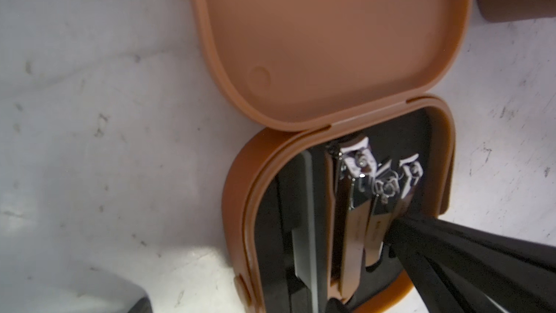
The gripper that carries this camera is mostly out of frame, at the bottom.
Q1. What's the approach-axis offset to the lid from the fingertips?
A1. 2.9 centimetres

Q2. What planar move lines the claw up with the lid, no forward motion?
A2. right 2.8 centimetres, then up 8.9 centimetres

